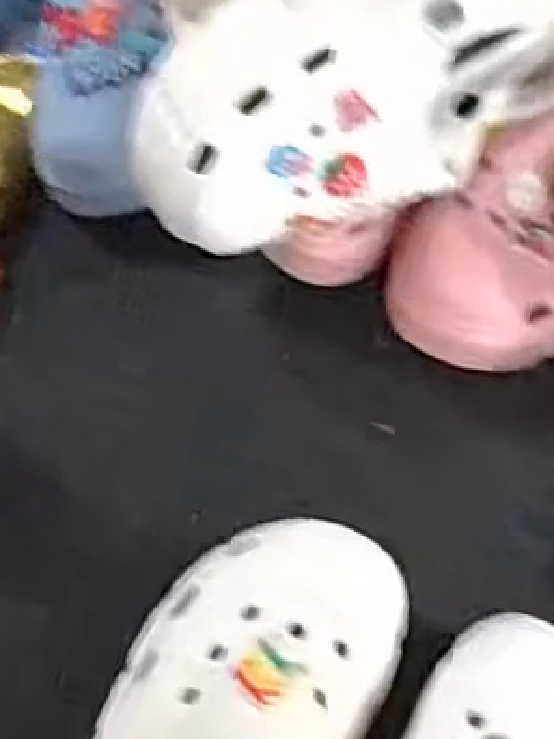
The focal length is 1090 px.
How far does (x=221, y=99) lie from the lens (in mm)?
521

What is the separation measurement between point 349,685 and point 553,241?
10.73 inches

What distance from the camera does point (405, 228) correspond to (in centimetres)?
62.3

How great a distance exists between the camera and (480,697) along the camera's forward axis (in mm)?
498

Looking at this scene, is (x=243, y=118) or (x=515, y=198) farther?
(x=515, y=198)

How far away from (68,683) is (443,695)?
198 mm

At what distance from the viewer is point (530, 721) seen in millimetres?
492

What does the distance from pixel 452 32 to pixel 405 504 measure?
0.825 ft

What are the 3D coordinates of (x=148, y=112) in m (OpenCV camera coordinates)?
(-0.065, -0.130, 0.546)

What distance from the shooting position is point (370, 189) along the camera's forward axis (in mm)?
567

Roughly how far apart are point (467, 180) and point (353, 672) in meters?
0.262

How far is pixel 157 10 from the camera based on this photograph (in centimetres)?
63.5

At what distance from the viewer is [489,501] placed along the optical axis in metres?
0.599

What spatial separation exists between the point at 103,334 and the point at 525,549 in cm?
26.6

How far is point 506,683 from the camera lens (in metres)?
0.502

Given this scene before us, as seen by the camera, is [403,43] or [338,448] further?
[338,448]

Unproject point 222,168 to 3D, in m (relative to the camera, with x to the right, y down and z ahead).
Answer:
(-0.027, -0.100, 0.537)

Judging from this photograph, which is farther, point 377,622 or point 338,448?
point 338,448

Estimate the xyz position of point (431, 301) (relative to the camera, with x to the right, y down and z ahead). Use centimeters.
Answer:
(8.8, -3.9, 61.5)

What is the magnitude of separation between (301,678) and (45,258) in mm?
307

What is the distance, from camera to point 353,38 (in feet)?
1.681
